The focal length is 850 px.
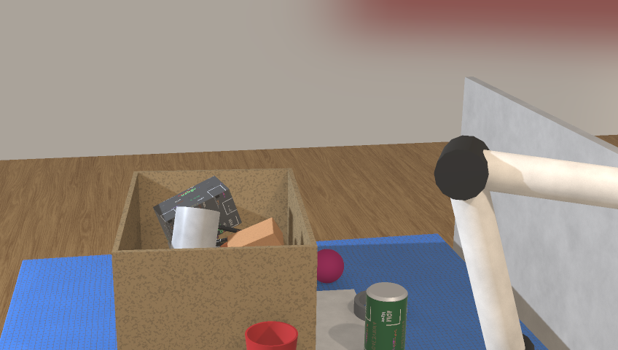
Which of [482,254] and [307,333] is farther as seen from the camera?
[307,333]

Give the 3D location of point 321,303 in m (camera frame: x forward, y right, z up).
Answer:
(1.579, 0.022, -0.238)

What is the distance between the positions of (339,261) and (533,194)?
2.451 feet

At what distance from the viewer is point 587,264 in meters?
1.376

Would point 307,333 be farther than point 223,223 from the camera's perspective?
No

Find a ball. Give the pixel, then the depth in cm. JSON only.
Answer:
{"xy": [329, 265], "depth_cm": 163.3}

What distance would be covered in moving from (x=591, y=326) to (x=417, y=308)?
32.3 cm

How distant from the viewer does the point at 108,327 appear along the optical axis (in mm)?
1480

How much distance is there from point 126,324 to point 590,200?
27.53 inches

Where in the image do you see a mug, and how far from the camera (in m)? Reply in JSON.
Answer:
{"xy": [194, 228], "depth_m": 1.362}

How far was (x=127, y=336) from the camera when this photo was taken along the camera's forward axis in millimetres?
1273

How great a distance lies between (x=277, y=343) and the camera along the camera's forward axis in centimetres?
127.2

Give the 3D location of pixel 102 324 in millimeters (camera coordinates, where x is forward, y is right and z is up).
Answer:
(1493, -362, -261)

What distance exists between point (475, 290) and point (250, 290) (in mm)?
406

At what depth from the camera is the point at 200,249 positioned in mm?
1249

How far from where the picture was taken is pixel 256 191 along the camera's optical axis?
164.1 centimetres

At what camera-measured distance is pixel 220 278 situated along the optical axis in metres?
1.263

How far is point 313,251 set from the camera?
126.6 cm
